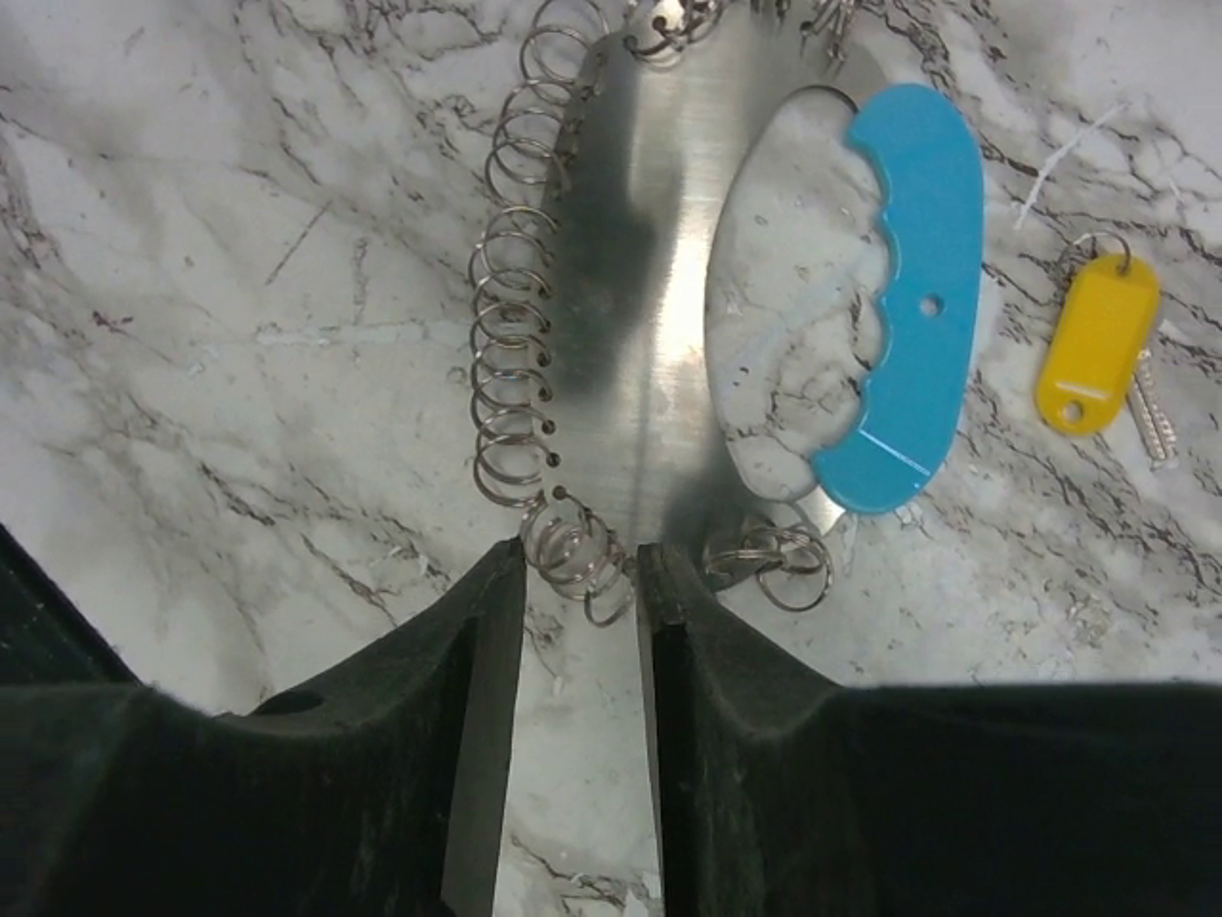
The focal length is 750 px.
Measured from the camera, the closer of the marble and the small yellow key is the small yellow key.
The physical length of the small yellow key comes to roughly 4.9 cm.
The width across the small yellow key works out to 2.1 cm.
